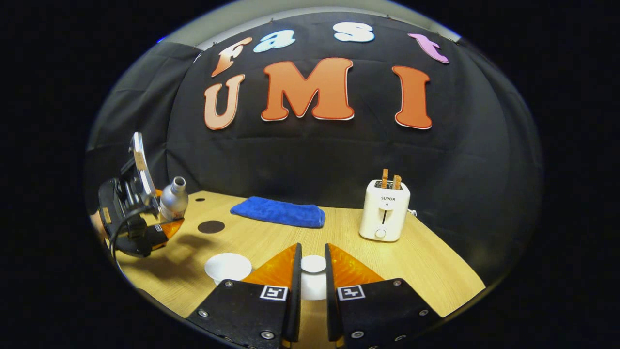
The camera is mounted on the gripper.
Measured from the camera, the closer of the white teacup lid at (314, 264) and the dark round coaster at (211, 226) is the white teacup lid.
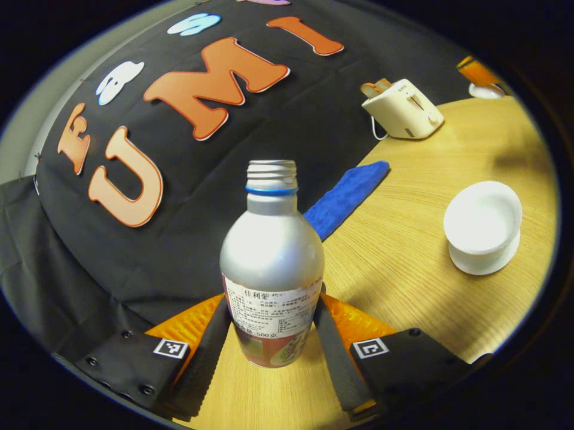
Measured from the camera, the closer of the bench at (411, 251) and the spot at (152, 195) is the bench at (411, 251).
